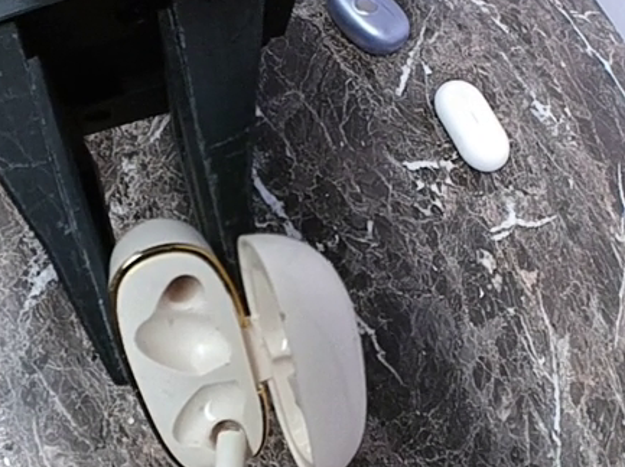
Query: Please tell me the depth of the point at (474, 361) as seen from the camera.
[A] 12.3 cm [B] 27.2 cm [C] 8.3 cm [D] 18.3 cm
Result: [B]
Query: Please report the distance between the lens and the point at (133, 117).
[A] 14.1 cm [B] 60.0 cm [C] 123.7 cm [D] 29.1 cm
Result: [A]
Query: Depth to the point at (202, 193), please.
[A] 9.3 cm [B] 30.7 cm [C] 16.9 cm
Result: [A]
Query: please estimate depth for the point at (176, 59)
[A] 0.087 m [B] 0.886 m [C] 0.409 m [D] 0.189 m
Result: [A]
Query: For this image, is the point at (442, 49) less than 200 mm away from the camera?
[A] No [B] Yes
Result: [A]
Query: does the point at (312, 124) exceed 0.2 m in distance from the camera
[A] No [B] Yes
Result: [B]
